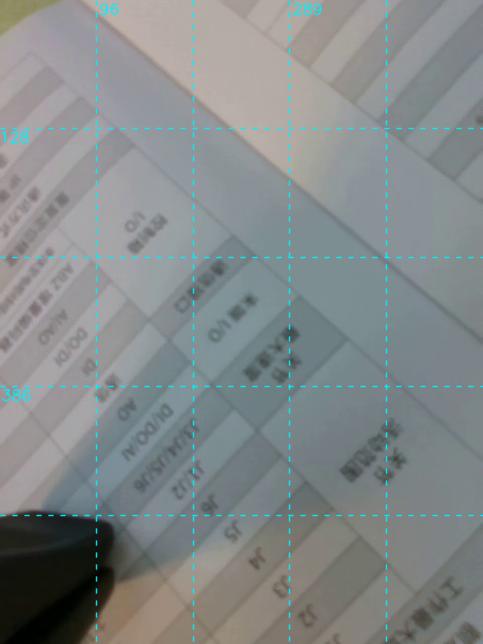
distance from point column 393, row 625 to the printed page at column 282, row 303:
5.6 centimeters
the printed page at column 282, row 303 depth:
11.2 centimeters
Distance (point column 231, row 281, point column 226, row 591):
5.5 centimeters
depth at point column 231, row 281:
11.6 centimeters
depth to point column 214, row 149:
12.2 centimeters
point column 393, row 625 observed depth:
9.9 centimeters
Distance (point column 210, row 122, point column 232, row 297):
3.7 centimeters
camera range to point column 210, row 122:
12.3 centimeters
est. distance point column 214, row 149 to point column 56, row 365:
5.4 centimeters
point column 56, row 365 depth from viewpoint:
12.4 centimeters
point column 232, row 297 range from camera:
11.5 centimeters
